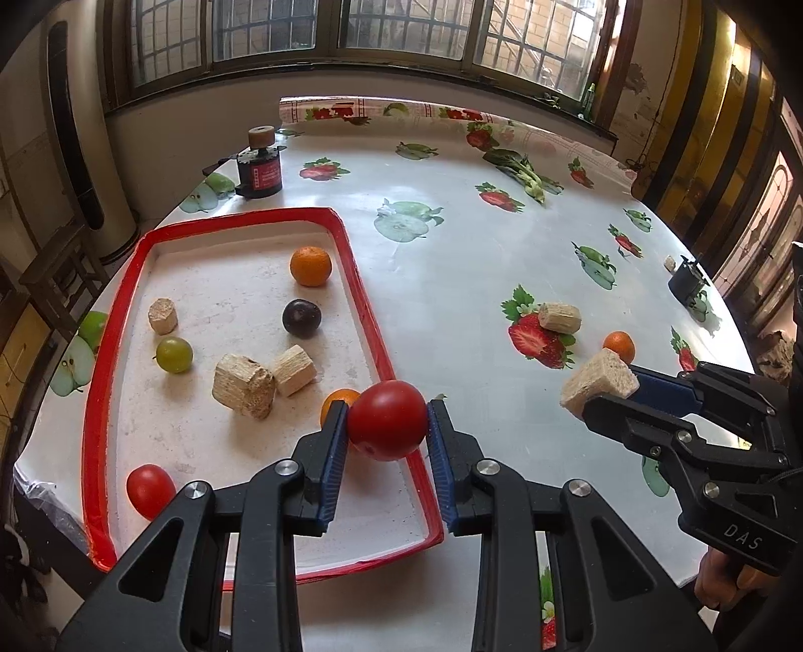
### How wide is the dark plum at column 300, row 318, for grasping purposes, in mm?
28 millimetres wide.

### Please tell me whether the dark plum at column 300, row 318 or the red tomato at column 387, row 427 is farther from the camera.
The dark plum is further away.

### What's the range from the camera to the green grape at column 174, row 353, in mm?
About 174 millimetres.

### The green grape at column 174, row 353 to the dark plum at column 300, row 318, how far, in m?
Somewhere around 0.095 metres.

